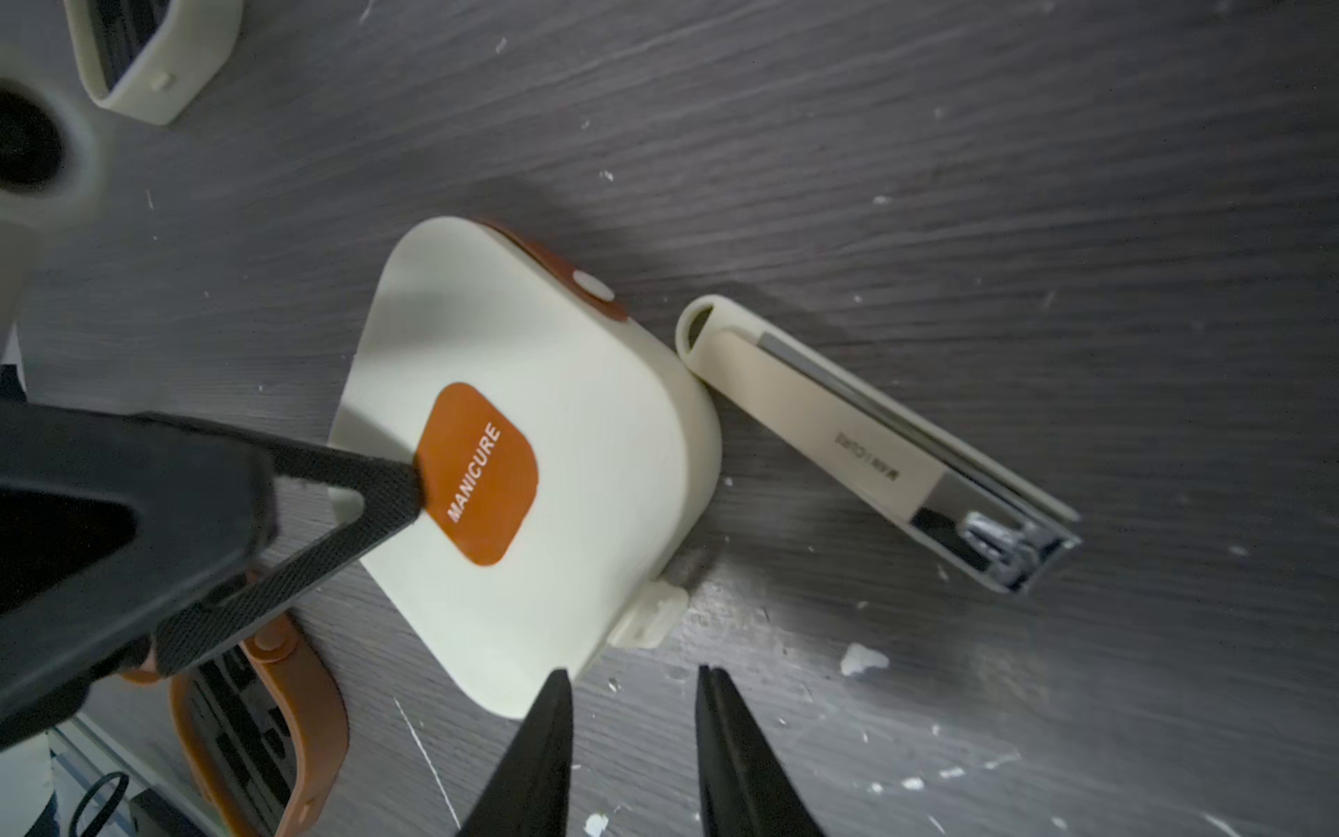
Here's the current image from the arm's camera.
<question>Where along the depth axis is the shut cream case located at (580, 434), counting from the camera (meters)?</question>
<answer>0.108 m</answer>
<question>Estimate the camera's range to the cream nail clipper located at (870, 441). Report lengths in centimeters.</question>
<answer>9.6 cm</answer>
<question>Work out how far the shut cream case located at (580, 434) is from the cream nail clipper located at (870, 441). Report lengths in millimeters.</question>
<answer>62 mm</answer>
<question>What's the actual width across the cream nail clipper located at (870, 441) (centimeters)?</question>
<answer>2.2 cm</answer>
